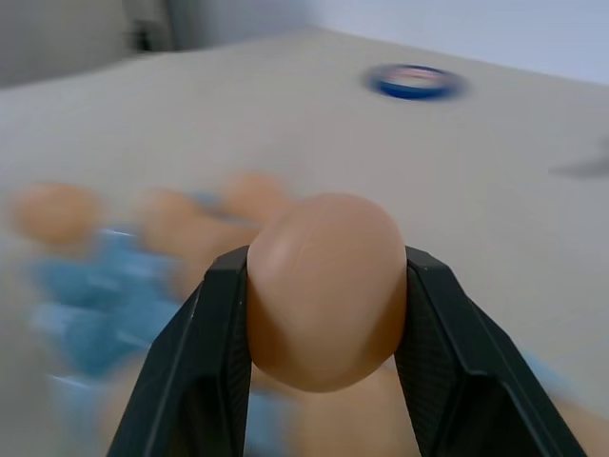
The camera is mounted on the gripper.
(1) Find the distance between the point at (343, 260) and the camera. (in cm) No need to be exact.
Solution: 8 centimetres
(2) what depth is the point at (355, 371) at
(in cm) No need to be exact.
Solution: 8 centimetres
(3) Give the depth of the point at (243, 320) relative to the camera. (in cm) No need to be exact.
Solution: 7 centimetres
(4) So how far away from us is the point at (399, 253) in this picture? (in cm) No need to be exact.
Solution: 8 centimetres
